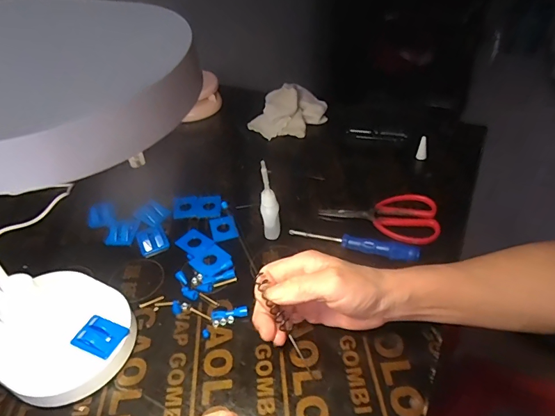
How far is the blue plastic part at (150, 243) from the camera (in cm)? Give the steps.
Opposite edges: (138, 246), (166, 235)
Physical span ≈ 3.8 cm
Span in pixels = √((166 − 138)² + (246 − 235)²) = 30 px
Focal length ≈ 400 px
Distance = focal length × physical span / span in pixels = 400 × 3.8 / 30 = 50.7 cm
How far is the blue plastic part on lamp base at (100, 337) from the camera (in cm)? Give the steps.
Opposite edges: (70, 343), (129, 330)
Physical span ≈ 5.6 cm
Span in pixels = √((129 − 70)² + (343 − 330)²) = 60 px
Distance = focal length × physical span / span in pixels = 400 × 5.6 / 60 = 37.3 cm
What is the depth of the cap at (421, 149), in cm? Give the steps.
Opposite edges: (426, 136), (418, 160)
Physical span ≈ 3.7 cm
Span in pixels = √((426 − 418)² + (160 − 136)²) = 25 px
Distance = focal length × physical span / span in pixels = 400 × 3.7 / 25 = 59.2 cm
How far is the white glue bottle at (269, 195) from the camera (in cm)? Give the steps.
Opposite edges: (263, 160), (267, 240)
Physical span ≈ 9.3 cm
Span in pixels = √((267 − 263)² + (240 − 160)²) = 80 px
Distance = focal length × physical span / span in pixels = 400 × 9.3 / 80 = 46.5 cm
